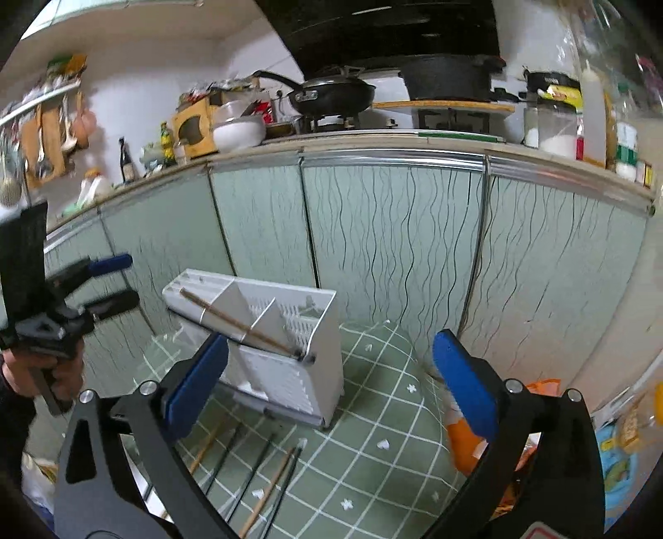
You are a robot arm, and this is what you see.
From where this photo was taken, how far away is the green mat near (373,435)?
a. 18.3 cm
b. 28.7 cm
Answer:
b
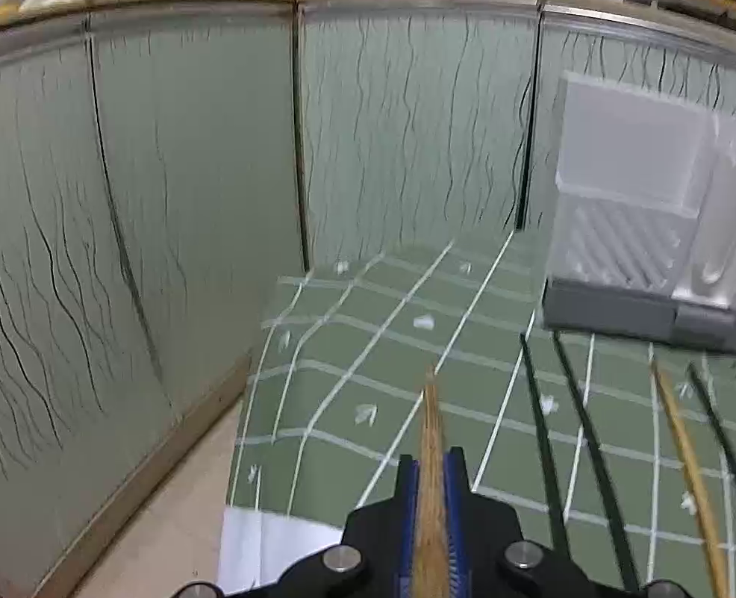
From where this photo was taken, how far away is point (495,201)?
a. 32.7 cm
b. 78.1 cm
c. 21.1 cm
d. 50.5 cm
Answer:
b
